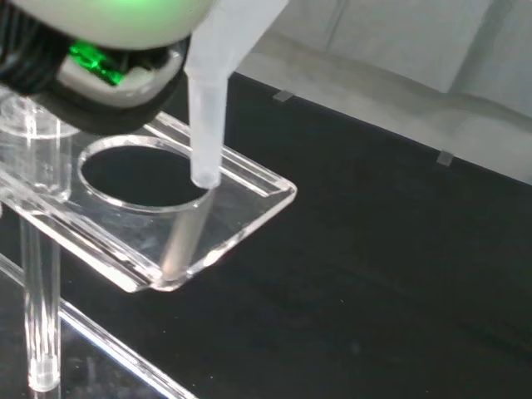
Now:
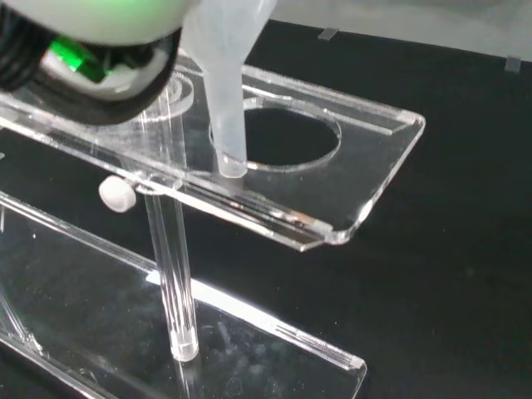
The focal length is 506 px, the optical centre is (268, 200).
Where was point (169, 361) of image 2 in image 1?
[26, 389]
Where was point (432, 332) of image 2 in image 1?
out of view
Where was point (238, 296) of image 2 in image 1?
[119, 333]
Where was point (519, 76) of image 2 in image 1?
[448, 169]
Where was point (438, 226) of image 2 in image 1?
[337, 297]
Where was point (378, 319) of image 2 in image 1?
[255, 380]
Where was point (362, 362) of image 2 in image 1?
out of view
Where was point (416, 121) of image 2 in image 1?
[290, 189]
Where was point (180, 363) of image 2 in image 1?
[36, 393]
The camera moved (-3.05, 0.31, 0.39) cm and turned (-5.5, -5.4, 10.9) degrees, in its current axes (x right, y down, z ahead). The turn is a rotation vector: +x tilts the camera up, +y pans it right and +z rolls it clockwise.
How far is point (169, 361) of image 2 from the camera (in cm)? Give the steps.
In image 1: (26, 389)
Lens distortion: small
Without the rotation = (26, 389) rotated by (5.5, 5.4, -10.9) degrees = (121, 365)
Shift in x = 121 - 169 = -48 px
Pixels from centre = 121 - 268 = -147 px
Depth = (focal length · move right - pixels from centre · move ahead) / shift = (506 · (-3.05) - (-147) · 0.39) / (-48) = (-1543.3 - (-57.33)) / (-48) = -1485.97 / (-48) = 31.0 cm
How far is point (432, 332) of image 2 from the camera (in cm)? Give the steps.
In image 1: out of view, so can't triangulate
Depth ≈ 33.2 cm
